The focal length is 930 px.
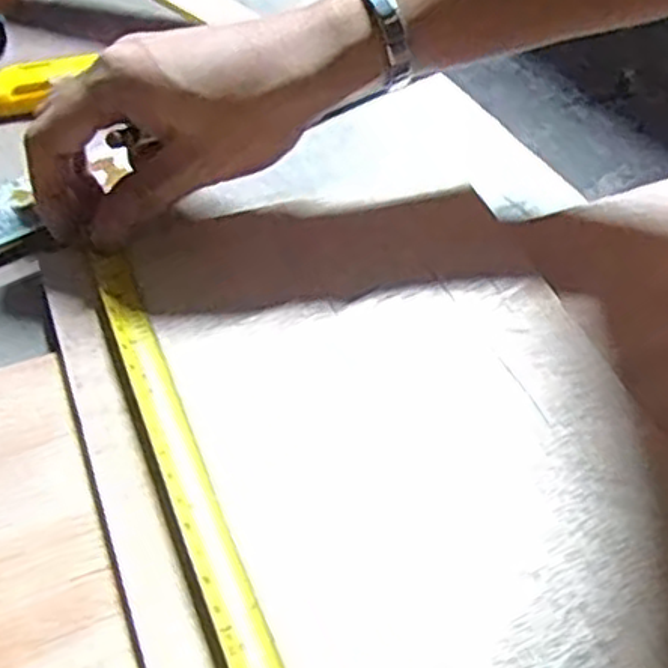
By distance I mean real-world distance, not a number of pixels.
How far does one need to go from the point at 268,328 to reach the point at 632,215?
191 mm

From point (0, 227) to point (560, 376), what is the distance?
24.5 centimetres

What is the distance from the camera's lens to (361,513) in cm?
32.7

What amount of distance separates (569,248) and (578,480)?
4.87 inches

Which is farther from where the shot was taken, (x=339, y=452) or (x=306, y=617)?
(x=339, y=452)

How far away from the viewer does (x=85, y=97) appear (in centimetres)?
35.3

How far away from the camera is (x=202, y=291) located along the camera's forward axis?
0.382 m

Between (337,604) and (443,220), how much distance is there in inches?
7.34

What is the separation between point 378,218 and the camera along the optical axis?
41.5 centimetres

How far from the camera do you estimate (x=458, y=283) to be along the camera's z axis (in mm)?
396

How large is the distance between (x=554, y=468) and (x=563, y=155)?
1413 millimetres

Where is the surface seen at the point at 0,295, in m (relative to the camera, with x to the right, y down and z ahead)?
(-0.141, -0.016, 0.389)

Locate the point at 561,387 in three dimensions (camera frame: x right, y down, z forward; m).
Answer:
(0.089, 0.021, 0.366)

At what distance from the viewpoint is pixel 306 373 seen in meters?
0.363

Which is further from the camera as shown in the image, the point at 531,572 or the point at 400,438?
the point at 400,438

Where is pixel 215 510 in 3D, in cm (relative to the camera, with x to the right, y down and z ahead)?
(-4.0, 5.9, 31.6)

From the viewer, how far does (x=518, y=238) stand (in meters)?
0.418

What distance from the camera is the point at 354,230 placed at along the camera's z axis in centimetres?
41.0

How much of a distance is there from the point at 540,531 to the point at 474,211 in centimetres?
16.2

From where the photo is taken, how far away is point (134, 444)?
0.330 m

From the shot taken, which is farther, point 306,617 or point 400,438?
point 400,438
